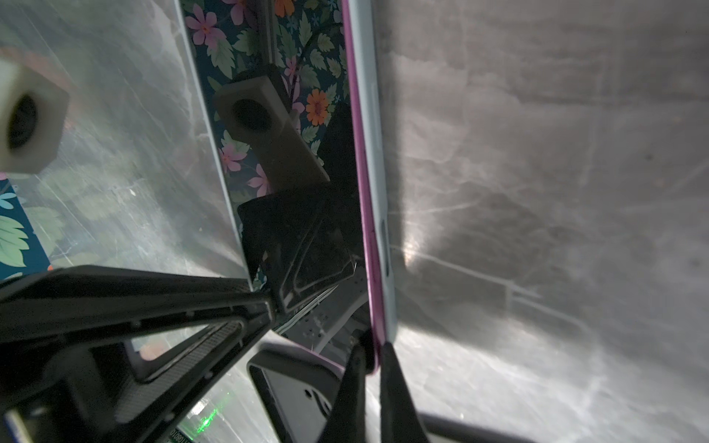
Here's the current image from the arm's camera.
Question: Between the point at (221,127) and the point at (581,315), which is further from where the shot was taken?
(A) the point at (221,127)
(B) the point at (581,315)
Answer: A

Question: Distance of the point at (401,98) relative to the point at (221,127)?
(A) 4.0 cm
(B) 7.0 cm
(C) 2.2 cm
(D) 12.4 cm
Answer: B

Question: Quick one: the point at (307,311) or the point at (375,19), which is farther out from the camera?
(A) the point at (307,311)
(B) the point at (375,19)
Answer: A

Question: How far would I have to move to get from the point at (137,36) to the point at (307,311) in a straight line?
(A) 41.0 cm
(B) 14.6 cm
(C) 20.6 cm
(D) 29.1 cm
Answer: B

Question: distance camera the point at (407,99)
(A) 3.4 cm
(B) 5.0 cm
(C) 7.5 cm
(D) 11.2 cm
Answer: C

